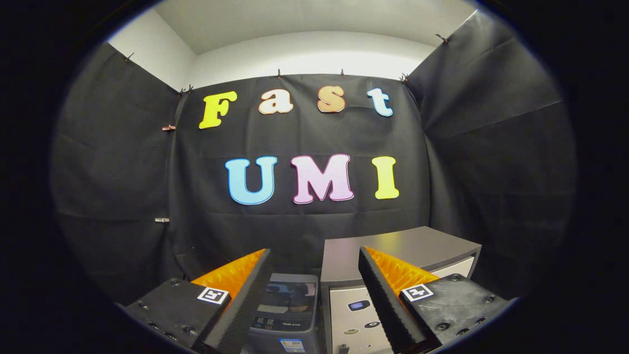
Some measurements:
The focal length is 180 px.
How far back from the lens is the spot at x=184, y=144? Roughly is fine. Estimated at 106 cm.
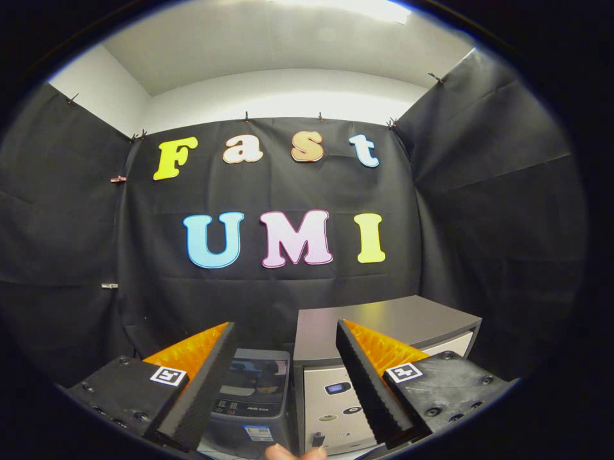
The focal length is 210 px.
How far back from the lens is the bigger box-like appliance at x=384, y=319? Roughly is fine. Estimated at 45 cm.
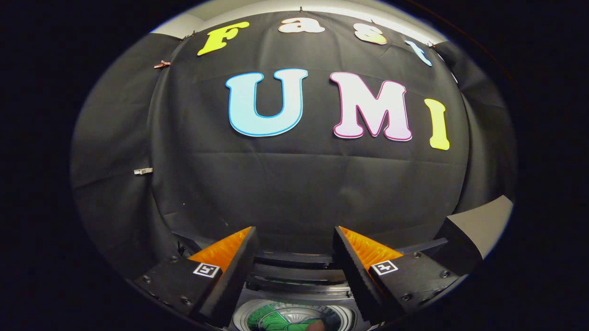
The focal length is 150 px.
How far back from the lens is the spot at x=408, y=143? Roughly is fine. Estimated at 50 cm.
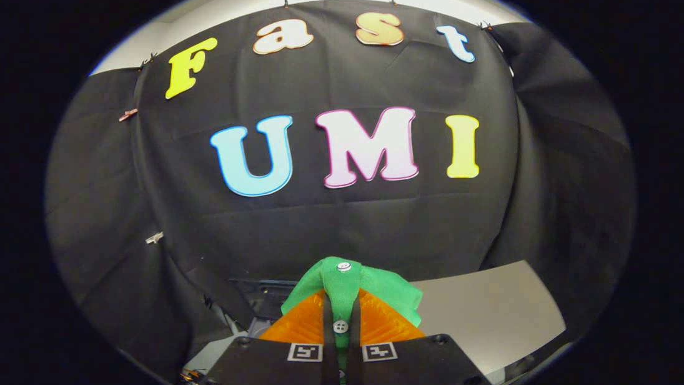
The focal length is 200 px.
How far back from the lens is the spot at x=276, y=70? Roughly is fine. Estimated at 59 cm.
